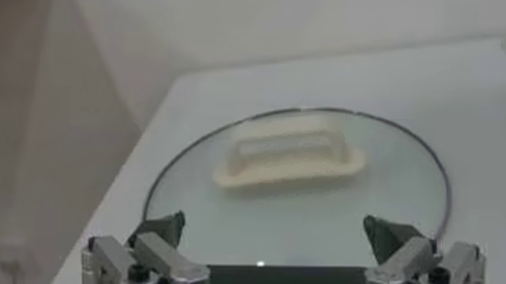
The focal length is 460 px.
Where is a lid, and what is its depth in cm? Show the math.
Pixel: (276, 184)
Edge pixels: (153, 187), (448, 187)
Size in pixels = 448 − 153 = 295 px
Actual size ≈ 27.1 cm
Distance = focal length × actual size / size in pixels = 460 × 27.1 / 295 = 42.3 cm
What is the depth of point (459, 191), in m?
0.372
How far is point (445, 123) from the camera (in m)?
0.464
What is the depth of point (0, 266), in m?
1.001
